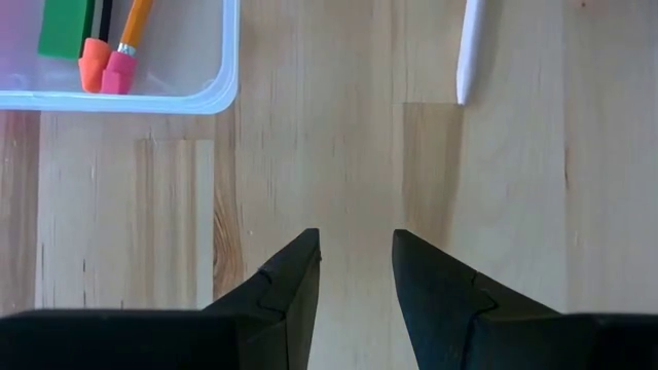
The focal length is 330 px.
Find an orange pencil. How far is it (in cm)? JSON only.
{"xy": [121, 65], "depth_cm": 15.6}
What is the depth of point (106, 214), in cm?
16.5
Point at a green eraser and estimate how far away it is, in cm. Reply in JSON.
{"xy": [67, 22], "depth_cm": 15.6}
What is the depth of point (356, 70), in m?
0.17
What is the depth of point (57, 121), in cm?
16.5
